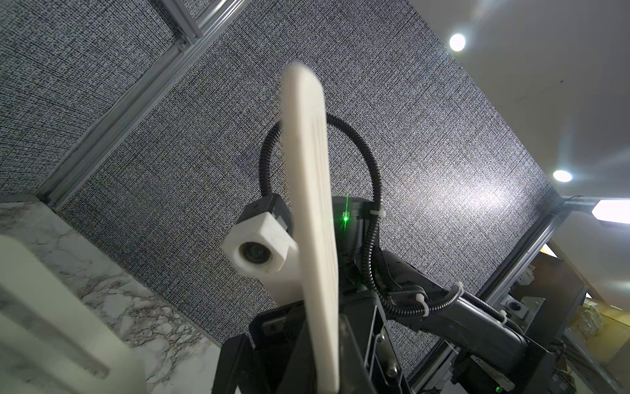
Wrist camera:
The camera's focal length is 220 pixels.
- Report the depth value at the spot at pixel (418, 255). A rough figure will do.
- Approx. 0.63m.
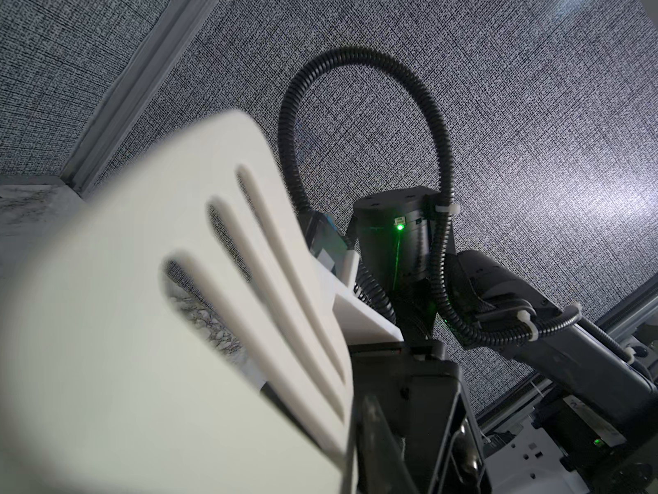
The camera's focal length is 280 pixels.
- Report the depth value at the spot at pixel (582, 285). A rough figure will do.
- Approx. 0.57m.
